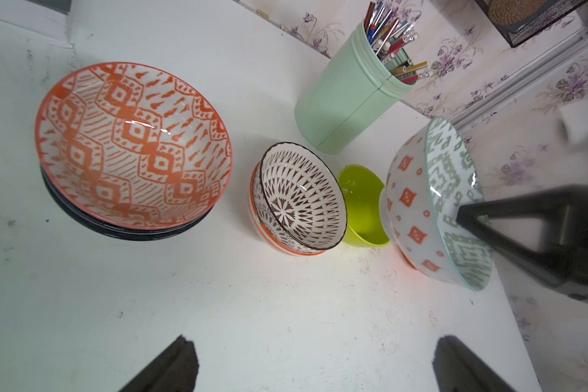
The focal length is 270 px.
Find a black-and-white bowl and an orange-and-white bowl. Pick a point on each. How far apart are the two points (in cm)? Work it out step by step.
Black-and-white bowl: pixel (297, 197), depth ~ 32.3 cm
Orange-and-white bowl: pixel (133, 146), depth ~ 22.6 cm
Difference across the image ~ 13.5 cm
Depth difference = 32.3 - 22.6 = 9.7 cm
Total distance = sqrt(difference across the image**2 + depth difference**2) = sqrt(13.5**2 + 9.7**2) = 16.6 cm
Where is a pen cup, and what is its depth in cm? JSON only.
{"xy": [350, 95], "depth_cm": 35.2}
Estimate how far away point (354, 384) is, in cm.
30.9
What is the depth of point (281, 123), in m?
0.407
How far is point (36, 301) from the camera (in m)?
0.190
